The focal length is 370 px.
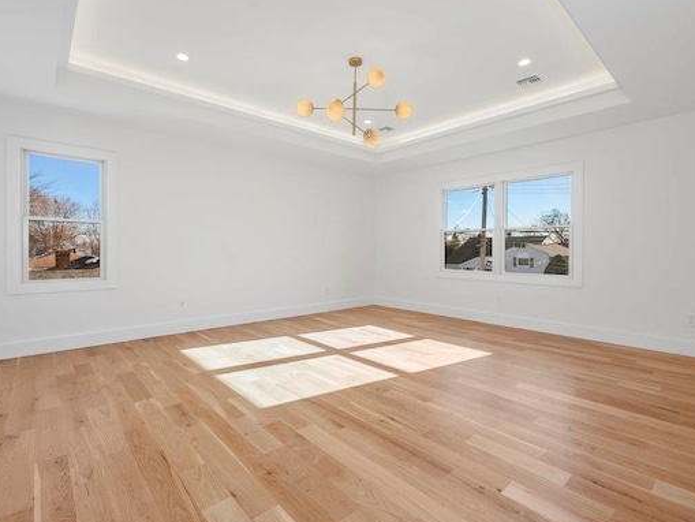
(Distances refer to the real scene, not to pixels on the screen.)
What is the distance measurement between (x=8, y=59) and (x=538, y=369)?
17.7ft

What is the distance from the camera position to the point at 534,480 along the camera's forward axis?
1.92 metres

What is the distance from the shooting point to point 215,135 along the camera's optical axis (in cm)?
496

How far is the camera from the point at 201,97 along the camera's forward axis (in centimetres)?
435

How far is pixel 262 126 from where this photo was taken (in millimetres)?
4948

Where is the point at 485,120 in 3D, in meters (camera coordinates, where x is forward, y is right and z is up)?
(4.92, 1.81, 1.85)

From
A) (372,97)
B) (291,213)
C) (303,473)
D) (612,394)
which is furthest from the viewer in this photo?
(291,213)

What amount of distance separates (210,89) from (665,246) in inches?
216

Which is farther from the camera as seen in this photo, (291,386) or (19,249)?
(19,249)

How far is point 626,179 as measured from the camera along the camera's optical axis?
4.60m

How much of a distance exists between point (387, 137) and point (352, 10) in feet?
11.2

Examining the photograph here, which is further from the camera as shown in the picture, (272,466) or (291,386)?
(291,386)

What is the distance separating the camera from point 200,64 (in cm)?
364

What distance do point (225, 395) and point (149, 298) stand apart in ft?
8.43

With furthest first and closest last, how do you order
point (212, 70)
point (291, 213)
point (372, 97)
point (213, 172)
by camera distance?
1. point (291, 213)
2. point (213, 172)
3. point (372, 97)
4. point (212, 70)

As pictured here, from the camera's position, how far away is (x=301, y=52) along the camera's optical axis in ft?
11.2

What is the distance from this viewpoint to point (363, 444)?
2.25m

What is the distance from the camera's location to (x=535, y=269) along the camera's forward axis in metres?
5.49

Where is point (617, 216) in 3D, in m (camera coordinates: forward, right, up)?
(4.67, 3.34, 0.55)

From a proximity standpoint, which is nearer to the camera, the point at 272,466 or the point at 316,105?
the point at 272,466

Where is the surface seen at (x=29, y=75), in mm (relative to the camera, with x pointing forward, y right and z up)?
(3274, -2854, 1661)

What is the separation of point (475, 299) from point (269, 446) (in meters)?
4.63

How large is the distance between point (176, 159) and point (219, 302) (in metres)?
2.10
